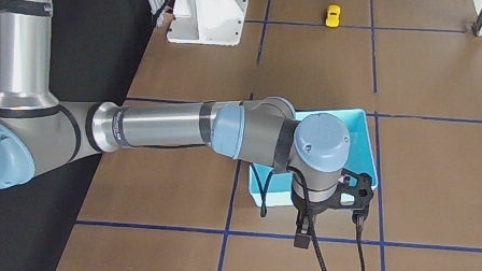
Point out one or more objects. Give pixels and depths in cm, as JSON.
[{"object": "yellow beetle toy car", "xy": [334, 11], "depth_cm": 146.4}, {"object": "white pedestal column base", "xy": [204, 9], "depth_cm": 137.1}]
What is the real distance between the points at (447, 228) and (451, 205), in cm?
6.6
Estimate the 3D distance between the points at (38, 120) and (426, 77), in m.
1.104
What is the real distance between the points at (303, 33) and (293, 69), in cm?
17.9
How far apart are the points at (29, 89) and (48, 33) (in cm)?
9.0
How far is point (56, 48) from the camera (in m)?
0.622
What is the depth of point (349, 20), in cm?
149.4
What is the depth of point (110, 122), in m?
0.712
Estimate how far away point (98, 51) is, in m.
1.271
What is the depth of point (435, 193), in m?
1.089
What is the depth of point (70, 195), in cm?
117.4
